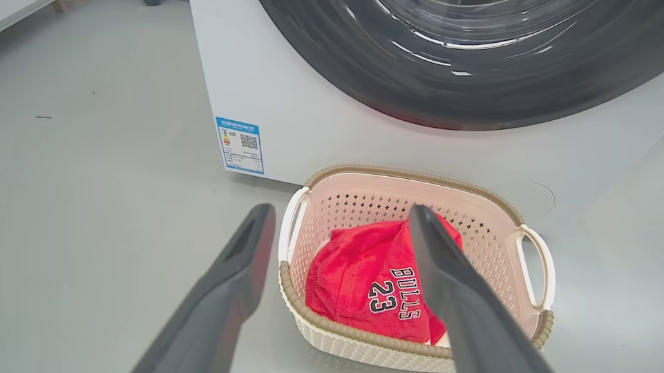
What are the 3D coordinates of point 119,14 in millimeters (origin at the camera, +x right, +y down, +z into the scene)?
(-546, -442, 871)

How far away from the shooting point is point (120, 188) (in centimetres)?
52.1

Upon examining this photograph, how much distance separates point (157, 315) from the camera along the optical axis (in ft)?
1.338

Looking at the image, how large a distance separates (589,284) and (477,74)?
414mm

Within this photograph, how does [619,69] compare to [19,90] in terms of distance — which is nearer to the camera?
[619,69]

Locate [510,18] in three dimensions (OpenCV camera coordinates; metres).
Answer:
(0.183, -0.173, 0.332)

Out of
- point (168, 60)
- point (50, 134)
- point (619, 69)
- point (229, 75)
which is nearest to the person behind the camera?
point (619, 69)

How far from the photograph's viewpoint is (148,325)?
0.398m

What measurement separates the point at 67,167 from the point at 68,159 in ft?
0.055

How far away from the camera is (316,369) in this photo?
1.288 feet

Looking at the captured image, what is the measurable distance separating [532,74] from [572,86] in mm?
40

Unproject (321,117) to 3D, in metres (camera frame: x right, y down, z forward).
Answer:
(-0.013, -0.093, 0.454)

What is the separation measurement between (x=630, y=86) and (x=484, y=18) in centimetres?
15.7

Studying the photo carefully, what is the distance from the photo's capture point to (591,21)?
0.958ft

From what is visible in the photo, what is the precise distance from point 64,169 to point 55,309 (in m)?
0.234

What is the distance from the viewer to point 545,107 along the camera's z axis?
1.122ft

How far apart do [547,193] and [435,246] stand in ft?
1.629

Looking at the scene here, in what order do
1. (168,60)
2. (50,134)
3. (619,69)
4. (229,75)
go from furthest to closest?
1. (168,60)
2. (50,134)
3. (229,75)
4. (619,69)

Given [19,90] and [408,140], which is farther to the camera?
[19,90]

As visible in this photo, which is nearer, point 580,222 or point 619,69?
point 619,69

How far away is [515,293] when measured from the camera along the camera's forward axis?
34.5 centimetres

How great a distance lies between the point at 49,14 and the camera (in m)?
0.832

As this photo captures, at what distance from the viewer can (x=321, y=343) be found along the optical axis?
0.352 m
